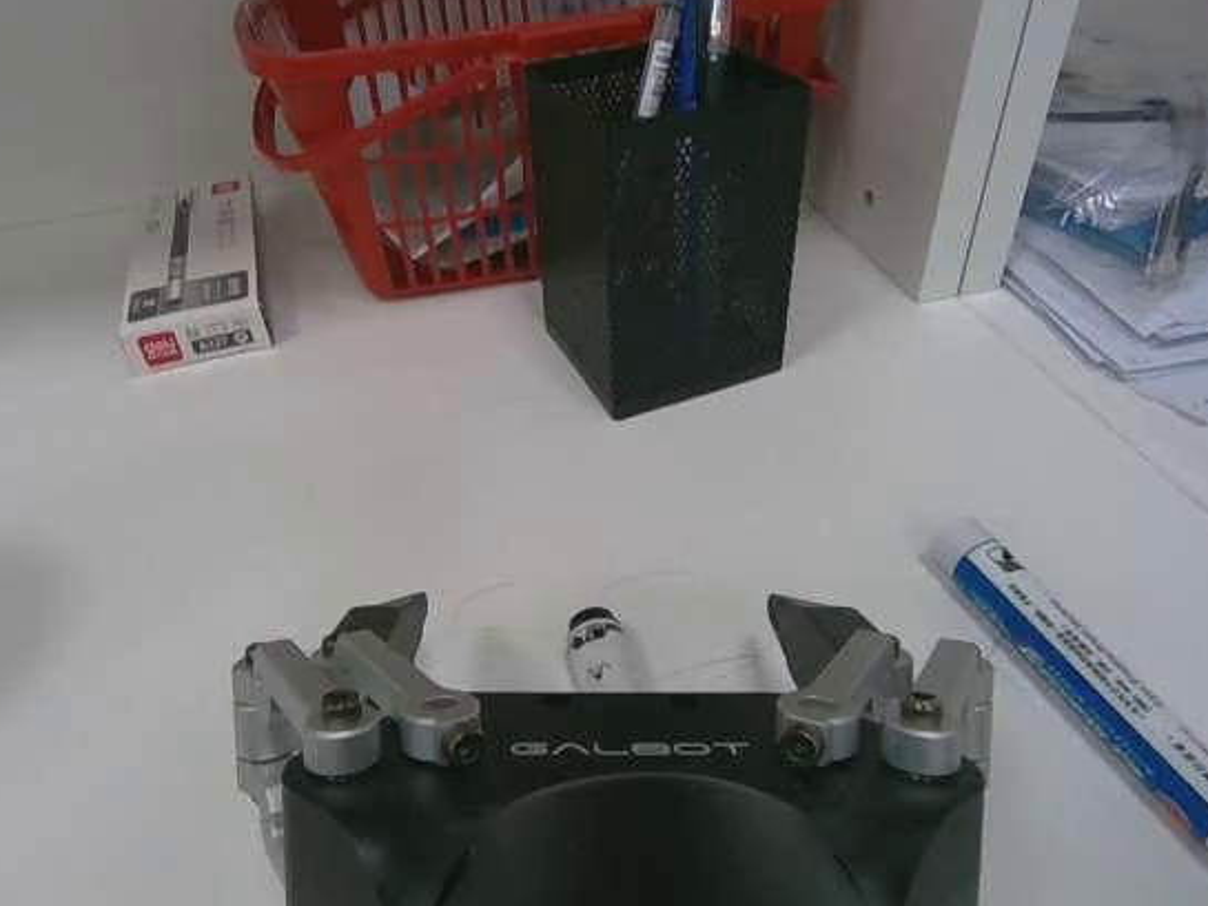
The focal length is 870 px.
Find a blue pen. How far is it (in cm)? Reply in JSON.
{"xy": [1104, 718], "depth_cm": 20.1}
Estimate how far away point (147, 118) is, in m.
0.476
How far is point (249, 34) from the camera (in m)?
0.336
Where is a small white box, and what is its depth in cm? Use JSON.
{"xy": [198, 273], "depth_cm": 38.2}
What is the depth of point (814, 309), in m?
0.365
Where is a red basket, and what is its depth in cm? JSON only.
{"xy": [459, 80], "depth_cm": 31.4}
